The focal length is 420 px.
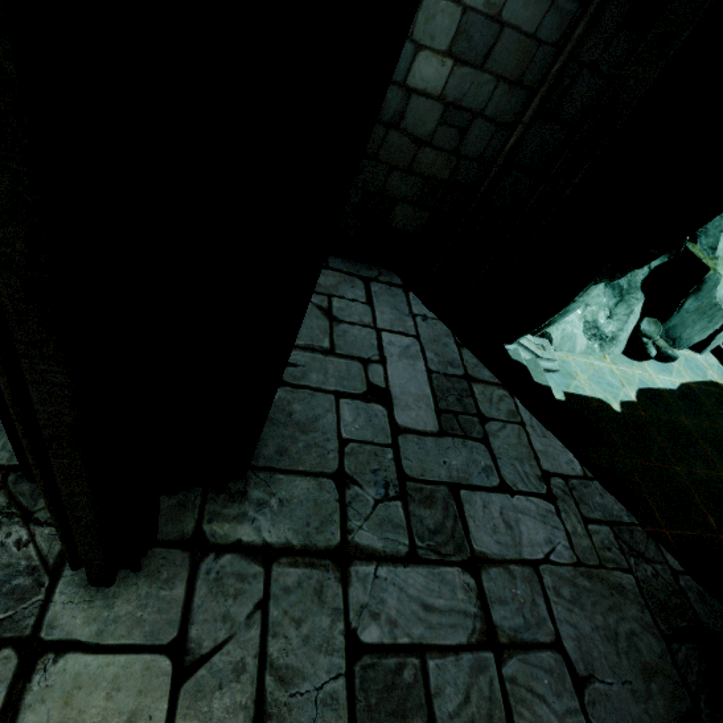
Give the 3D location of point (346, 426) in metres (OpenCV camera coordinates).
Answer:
(-0.12, 0.51, 3.36)

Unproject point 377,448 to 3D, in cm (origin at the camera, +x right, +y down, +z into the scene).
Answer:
(12, 68, 333)

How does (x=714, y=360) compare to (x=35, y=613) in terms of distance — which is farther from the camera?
(x=714, y=360)

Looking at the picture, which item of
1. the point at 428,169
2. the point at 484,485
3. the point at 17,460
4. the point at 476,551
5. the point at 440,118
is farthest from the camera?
the point at 428,169

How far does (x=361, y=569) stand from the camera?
8.85 feet

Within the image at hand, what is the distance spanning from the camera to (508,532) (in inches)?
129

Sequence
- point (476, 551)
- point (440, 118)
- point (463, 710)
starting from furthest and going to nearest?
point (440, 118)
point (476, 551)
point (463, 710)

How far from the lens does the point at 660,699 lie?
113 inches

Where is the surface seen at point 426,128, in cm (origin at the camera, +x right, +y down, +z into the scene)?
(60, -217, 390)

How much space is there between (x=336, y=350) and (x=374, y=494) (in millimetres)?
1363

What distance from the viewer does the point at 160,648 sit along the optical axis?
6.83 ft

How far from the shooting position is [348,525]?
9.34 feet

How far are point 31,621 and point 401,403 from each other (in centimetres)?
274

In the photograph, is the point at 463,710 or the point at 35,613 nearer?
the point at 35,613

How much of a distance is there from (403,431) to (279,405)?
3.44 ft

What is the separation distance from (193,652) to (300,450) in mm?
1316

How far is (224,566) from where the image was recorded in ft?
7.92

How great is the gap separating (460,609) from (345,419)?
1.48 meters

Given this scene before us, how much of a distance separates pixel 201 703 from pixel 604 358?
11.0 metres

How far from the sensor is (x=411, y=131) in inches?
154

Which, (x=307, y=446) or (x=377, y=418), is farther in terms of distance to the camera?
(x=377, y=418)

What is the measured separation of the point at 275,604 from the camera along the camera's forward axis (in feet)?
7.86

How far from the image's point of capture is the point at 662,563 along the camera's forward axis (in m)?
3.64
